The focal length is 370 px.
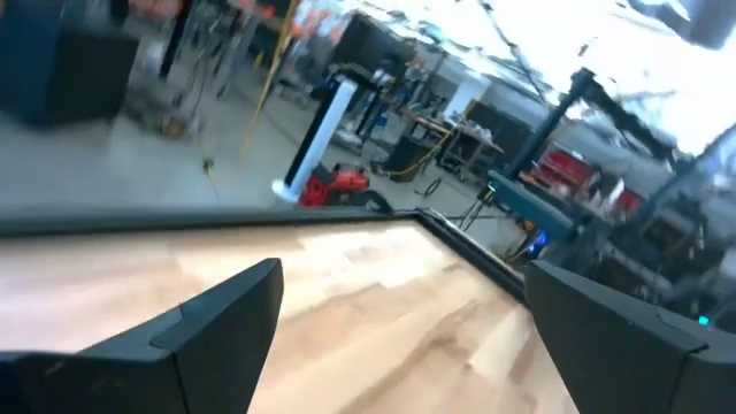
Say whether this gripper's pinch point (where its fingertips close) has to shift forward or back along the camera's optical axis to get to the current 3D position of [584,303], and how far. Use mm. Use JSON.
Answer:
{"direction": "back", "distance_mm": 28}

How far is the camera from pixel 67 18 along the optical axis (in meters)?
1.66

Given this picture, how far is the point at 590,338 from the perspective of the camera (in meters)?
0.08

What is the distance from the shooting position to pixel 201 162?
2.40 m

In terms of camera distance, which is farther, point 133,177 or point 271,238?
point 133,177

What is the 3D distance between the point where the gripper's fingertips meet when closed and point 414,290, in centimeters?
44.5

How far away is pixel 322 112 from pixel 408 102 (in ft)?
8.24

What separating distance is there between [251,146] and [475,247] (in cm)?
266.0

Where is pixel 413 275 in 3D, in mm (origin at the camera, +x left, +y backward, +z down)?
(-66, -582, 100)

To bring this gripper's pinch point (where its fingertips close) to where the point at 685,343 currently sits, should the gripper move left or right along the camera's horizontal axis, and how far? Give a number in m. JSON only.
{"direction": "right", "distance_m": 0.042}

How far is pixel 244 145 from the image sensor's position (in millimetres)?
3041

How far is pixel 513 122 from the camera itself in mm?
4687

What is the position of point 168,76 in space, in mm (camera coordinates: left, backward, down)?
(1795, -3269, -1191)

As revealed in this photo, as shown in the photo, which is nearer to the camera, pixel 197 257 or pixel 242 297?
pixel 242 297

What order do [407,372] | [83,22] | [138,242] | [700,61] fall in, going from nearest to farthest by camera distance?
[138,242]
[407,372]
[83,22]
[700,61]

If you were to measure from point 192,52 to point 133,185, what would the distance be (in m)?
2.14

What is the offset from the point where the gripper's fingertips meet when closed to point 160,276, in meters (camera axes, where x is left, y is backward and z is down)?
(0.197, -0.218, 0.039)

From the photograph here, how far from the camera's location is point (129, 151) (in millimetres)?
2075

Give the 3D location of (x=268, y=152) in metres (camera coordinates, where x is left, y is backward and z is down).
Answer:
(0.876, -3.175, -0.500)

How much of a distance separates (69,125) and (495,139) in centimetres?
431.2

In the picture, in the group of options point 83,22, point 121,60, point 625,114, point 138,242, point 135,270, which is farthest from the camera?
point 121,60

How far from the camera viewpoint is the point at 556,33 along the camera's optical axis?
412.0cm

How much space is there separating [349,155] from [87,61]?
250.0 cm

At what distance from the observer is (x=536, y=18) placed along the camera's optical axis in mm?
4170

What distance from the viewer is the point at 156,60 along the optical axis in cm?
300.3

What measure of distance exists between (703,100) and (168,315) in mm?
4427

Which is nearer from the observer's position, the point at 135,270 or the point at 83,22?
the point at 135,270
